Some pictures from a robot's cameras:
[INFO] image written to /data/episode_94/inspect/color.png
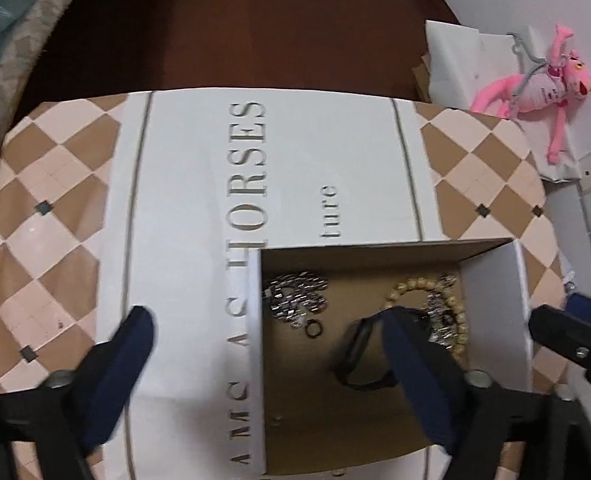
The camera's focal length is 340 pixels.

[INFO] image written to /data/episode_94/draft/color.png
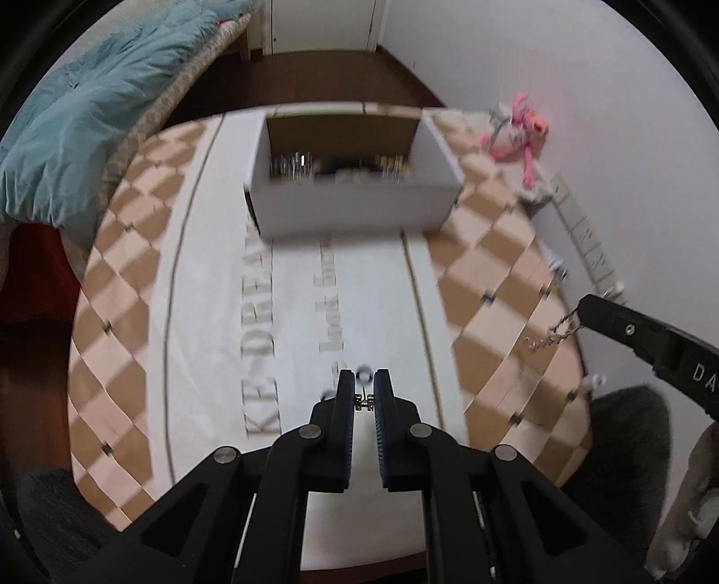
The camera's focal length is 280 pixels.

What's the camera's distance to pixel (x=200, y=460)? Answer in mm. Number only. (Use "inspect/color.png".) 195
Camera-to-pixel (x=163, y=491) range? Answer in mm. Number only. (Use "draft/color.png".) 145
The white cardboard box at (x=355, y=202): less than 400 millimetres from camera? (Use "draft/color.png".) Yes
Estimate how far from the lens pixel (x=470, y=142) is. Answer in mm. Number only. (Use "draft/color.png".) 356
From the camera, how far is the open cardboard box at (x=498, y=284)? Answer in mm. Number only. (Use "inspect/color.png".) 211
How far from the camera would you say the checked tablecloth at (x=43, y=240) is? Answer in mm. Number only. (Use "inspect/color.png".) 213
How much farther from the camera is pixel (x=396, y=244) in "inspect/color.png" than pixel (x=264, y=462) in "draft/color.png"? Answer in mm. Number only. 119
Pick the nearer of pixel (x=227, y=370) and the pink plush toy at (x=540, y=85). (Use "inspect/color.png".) pixel (x=227, y=370)
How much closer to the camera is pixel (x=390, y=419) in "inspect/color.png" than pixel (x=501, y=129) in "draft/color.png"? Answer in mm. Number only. 453
